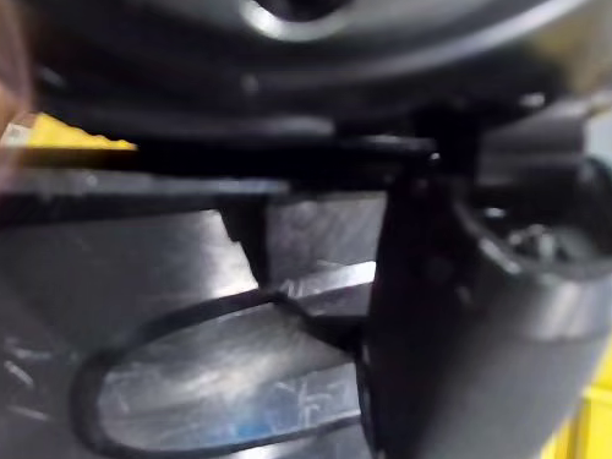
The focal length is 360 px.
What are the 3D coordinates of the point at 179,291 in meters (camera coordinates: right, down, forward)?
(-0.027, 0.013, 0.077)

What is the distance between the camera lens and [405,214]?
6.1 cm

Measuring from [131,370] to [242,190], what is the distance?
0.052 m

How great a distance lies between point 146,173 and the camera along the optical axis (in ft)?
0.204

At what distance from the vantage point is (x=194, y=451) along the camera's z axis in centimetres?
9.4

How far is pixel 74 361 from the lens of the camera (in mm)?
77

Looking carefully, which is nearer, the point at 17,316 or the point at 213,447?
the point at 17,316

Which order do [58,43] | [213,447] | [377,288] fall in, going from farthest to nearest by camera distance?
1. [213,447]
2. [377,288]
3. [58,43]

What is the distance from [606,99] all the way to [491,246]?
0.096 feet

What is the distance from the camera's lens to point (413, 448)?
6.5 centimetres

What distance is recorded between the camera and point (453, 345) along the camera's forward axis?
53mm

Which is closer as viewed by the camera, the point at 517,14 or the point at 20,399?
the point at 517,14

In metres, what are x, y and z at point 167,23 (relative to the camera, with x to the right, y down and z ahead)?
(-0.017, -0.026, 0.047)

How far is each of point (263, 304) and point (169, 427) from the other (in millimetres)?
42

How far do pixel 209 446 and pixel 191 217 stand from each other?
67 millimetres

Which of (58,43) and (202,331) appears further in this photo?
(202,331)

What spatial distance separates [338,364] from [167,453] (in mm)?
51

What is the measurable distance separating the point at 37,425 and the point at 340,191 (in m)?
0.084

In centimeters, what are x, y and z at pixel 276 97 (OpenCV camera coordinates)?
(-0.4, -1.8, 5.2)

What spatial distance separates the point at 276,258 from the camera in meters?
0.079

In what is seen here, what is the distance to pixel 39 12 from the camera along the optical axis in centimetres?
4.5

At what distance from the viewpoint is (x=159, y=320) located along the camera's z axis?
0.079 meters

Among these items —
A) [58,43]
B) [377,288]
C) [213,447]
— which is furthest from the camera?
[213,447]
